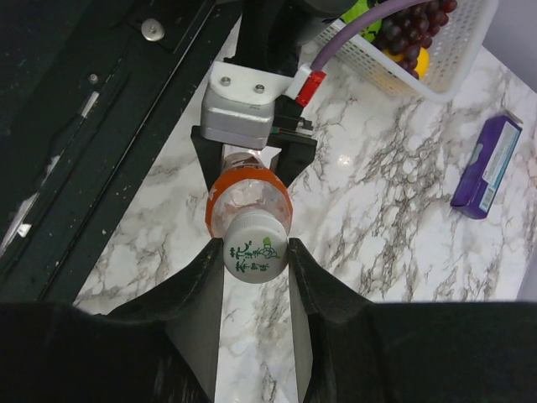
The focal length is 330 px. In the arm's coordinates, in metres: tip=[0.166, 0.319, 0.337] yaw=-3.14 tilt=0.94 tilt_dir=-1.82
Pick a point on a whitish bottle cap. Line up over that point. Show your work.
Whitish bottle cap: at (256, 256)
Where the gripper would land: (257, 246)
Error right in the picture ≈ -0.003 m
Error up in the picture ≈ -0.003 m
Picture right, in the arm's axes = (cos(yaw), sin(yaw)) = (cos(-3.14), sin(-3.14)) = (-1.000, -0.002)
Picture up, in the arm's axes = (-sin(yaw), cos(yaw)) = (0.002, -1.000)
Move = error right · picture right + error up · picture up = -0.003 · (-1.000, -0.002) + (-0.003) · (0.002, -1.000) = (0.003, 0.003) m
Goal = tip + move = (0.166, 0.319) + (0.003, 0.003) = (0.169, 0.322) m
Distance to move = √(0.003² + 0.003²) = 0.004 m
Lined up before moving (within 0.02 m)? 0.004 < 0.02, so yes
